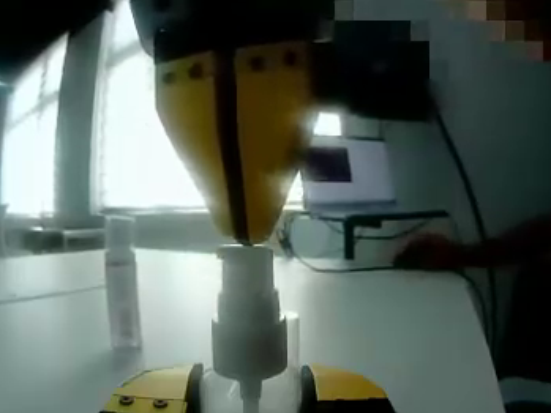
1. Would you say the point at <147, 8> is behind the point at <79, 275>, depth-wise, from the camera's view? Return a boolean.
false
2. What depth would a depth sensor at the camera report for the point at <305, 68>?
Depth: 8.3 centimetres.
3. what is distance of the point at <40, 89> to the camera
The camera is 270.3 centimetres from the point at <40, 89>.
4. Give me the range from the camera to the point at <188, 229>.
Looks like 171.0 centimetres.
5. What is the depth value of the point at <343, 314>?
I'd estimate 38.4 centimetres.
6. What is the distance between the camera and the point at <483, 123>?
100.7 centimetres from the camera.
